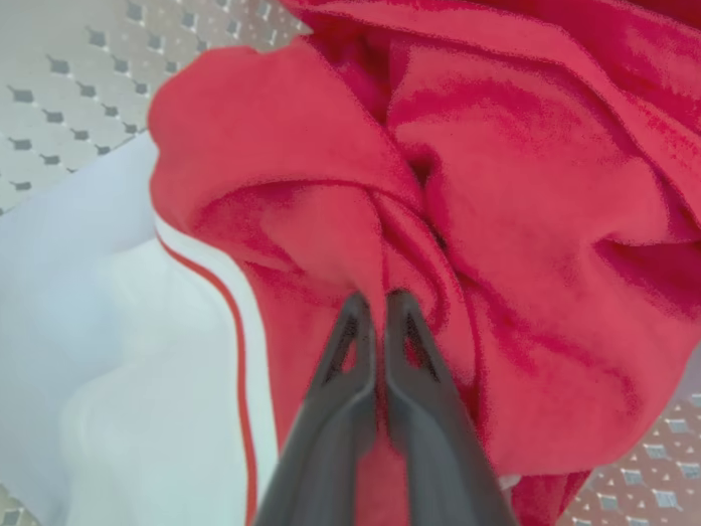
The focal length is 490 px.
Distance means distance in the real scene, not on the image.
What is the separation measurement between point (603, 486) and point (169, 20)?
22.1 cm

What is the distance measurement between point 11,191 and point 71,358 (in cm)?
6.4

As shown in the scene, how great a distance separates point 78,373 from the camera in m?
0.183

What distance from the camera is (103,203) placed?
19.5 centimetres

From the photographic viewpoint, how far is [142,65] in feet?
0.593

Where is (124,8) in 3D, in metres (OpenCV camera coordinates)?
(-0.071, -0.080, 0.157)

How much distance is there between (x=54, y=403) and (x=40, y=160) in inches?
3.48

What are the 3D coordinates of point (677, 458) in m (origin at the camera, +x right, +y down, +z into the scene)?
(0.107, 0.064, 0.153)

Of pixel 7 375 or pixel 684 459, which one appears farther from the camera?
pixel 7 375

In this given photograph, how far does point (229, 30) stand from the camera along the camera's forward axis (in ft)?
0.633

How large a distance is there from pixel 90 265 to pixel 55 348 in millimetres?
33

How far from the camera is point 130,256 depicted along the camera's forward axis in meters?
0.182

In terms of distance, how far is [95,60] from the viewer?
165 mm

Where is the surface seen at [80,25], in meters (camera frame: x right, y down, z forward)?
(-0.082, -0.072, 0.151)

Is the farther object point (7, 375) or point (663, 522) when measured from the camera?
point (7, 375)

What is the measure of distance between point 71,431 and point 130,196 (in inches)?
3.52

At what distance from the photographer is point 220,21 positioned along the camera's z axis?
18.7 centimetres

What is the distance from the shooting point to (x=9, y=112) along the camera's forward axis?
0.156 meters

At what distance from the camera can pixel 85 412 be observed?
0.565 feet

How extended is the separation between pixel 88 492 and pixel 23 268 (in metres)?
0.085
